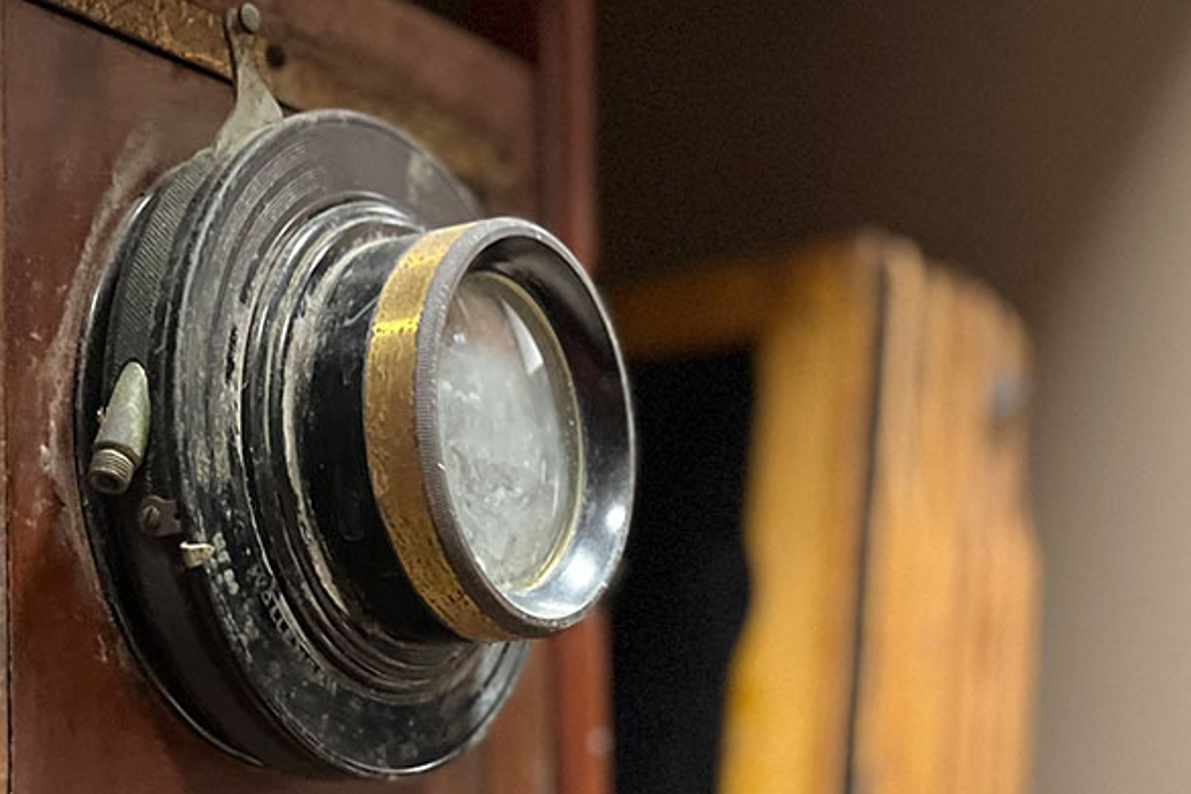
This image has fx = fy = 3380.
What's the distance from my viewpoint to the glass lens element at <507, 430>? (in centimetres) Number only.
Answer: 48.3
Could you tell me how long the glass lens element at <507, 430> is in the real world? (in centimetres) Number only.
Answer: 4.6
